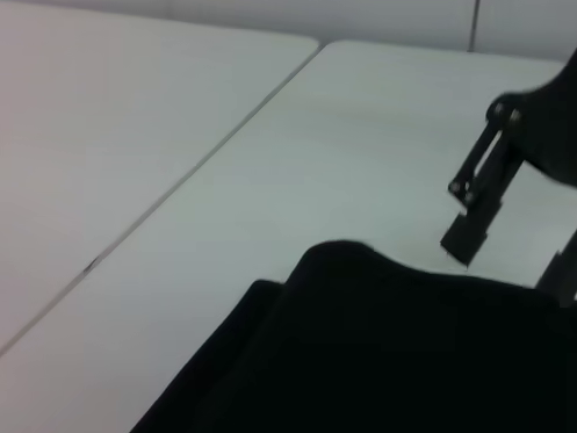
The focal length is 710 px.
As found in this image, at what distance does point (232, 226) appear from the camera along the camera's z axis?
49.2cm

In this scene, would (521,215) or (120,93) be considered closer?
(521,215)

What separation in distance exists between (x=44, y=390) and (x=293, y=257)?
0.173 metres

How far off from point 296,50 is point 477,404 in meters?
0.539

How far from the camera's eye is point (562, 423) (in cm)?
31.9

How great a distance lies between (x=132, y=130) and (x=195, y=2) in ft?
1.051

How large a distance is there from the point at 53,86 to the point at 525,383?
0.545 metres

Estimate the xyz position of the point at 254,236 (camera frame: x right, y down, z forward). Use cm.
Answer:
(-2.3, 1.4, 48.2)

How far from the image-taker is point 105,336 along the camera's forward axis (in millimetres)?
400

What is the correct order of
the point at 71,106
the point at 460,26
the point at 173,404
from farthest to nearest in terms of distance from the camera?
1. the point at 460,26
2. the point at 71,106
3. the point at 173,404

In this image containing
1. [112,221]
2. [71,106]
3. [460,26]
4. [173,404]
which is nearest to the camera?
[173,404]

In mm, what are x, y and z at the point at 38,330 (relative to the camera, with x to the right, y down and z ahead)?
(-142, 65, 405)

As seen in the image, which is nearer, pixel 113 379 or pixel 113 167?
pixel 113 379

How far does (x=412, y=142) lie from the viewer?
600 mm

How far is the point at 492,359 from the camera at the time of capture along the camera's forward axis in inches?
13.91

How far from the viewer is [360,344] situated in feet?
1.201

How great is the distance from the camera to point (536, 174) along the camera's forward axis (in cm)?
54.9

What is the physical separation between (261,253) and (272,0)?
1.557 ft

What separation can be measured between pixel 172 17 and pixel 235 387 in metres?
0.658

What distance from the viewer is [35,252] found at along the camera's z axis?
1.538 feet

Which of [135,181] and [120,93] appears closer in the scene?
[135,181]

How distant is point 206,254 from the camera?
0.465 m

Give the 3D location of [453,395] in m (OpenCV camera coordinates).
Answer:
(0.078, 0.085, 0.335)
